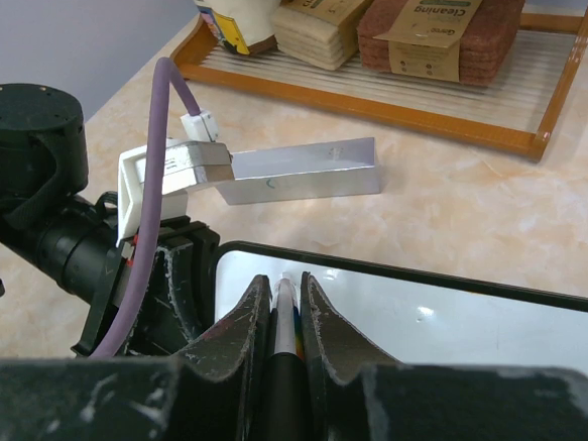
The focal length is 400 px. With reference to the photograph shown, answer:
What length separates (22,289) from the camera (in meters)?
0.471

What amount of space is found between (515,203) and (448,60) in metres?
0.157

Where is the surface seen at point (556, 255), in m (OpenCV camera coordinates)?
(0.216, 0.029, 0.319)

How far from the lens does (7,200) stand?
230 millimetres

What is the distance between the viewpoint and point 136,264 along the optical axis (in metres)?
0.147

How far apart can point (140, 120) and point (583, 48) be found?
532 mm

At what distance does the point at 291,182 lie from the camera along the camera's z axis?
0.397 m

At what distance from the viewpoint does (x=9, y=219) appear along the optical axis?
0.773 feet

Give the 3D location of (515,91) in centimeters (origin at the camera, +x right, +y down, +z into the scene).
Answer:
(23.3, -13.5, 41.2)

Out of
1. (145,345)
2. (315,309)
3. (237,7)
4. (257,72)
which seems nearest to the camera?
(315,309)

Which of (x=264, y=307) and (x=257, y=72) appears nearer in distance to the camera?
(x=264, y=307)

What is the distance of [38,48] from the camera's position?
1.878 feet

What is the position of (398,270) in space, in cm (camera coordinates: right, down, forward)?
(5.2, 2.5, 19.5)

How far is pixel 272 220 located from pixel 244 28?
0.266m

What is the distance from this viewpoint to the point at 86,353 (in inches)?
9.22

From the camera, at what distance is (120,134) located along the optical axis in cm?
57.4

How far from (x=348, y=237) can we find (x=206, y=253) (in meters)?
0.168

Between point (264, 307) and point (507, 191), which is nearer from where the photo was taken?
point (264, 307)

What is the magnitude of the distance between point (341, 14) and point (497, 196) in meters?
0.266

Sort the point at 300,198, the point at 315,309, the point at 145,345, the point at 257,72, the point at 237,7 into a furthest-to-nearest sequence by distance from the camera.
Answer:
the point at 257,72 → the point at 237,7 → the point at 300,198 → the point at 145,345 → the point at 315,309

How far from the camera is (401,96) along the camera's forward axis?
1.455ft

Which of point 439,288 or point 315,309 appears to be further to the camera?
point 439,288

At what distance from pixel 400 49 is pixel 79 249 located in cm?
35.7
